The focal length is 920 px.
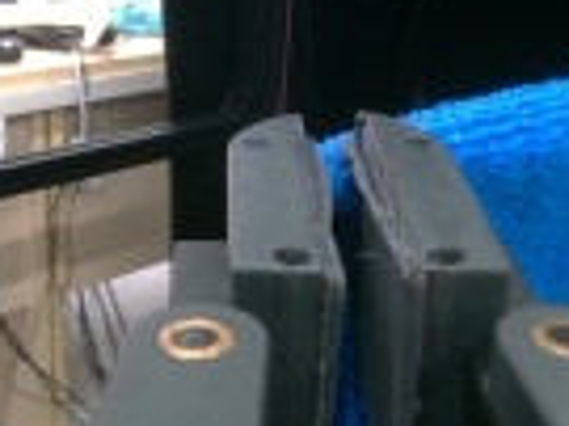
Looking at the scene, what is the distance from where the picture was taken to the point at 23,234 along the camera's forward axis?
4.863 ft

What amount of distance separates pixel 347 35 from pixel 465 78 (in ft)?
0.59

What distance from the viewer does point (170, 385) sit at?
65 mm

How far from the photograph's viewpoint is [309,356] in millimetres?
81

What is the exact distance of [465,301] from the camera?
0.256 ft

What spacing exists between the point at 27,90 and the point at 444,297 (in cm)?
140.0

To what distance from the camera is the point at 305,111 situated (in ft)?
4.38

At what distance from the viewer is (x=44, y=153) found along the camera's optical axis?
3.591 feet

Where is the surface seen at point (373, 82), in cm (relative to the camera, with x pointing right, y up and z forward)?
(13.0, 19.6, 136.4)

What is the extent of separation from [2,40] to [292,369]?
154.8 centimetres

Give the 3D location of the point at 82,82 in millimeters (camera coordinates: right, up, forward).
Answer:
(-329, 213, 1460)

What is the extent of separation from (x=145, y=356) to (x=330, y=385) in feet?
0.07

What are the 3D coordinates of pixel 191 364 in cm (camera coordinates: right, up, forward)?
(-0.7, -1.1, 6.7)

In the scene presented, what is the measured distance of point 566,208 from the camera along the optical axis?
0.16m

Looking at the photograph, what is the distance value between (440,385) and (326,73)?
1282 millimetres

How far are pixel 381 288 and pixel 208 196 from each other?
1276mm

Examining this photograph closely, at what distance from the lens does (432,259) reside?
0.262 ft

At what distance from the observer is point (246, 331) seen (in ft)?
0.23
